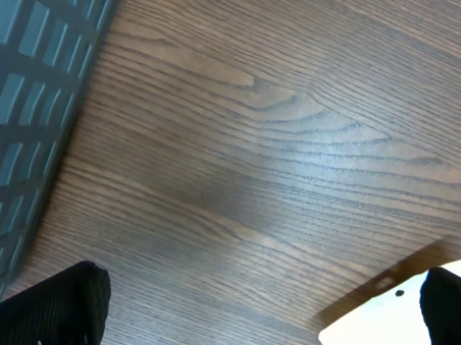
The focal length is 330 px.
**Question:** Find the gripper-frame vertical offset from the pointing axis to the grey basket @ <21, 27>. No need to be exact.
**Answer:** up 6 centimeters

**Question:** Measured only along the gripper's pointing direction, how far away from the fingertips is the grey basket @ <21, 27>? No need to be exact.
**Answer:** 9 centimeters

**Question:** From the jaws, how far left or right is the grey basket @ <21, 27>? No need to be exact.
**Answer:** left 11 centimeters

